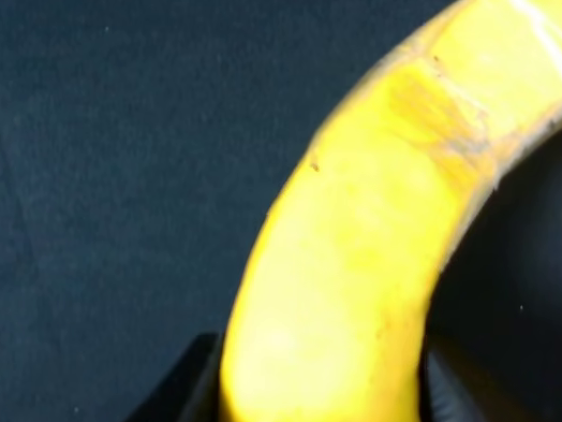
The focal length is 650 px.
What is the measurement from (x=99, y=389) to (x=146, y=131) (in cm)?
7.6

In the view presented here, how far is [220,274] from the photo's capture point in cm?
18.4

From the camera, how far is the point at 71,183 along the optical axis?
18.6 centimetres

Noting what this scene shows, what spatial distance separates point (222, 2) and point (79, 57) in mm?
43

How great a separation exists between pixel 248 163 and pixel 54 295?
0.225ft

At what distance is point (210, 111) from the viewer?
18.0cm

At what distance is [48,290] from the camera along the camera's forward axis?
7.49 inches

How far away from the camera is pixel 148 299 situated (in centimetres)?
18.7

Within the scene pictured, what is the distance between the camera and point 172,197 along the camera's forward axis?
0.183 meters

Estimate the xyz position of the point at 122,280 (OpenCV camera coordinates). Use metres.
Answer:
(-0.045, 0.020, 0.187)

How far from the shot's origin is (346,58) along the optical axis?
175 millimetres

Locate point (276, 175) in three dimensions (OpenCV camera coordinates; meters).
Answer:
(-0.001, -0.010, 0.180)

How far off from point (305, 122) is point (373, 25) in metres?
0.031

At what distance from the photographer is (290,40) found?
0.176m

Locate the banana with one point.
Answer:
[374, 259]
